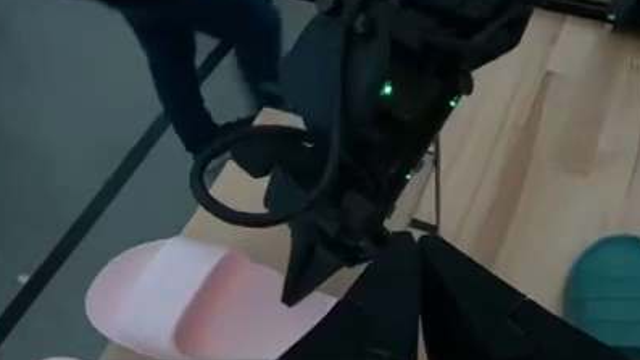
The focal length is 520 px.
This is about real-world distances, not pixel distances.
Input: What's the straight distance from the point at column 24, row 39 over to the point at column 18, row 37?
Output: The distance is about 1.6 inches.
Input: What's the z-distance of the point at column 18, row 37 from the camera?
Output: 93.3 inches.
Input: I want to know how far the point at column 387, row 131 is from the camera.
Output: Maybe 12.3 inches.
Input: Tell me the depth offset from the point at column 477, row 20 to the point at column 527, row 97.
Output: 14.6 inches farther.
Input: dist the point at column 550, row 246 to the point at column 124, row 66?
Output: About 77.1 inches.
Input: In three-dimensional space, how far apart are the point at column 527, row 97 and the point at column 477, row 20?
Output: About 16.3 inches.
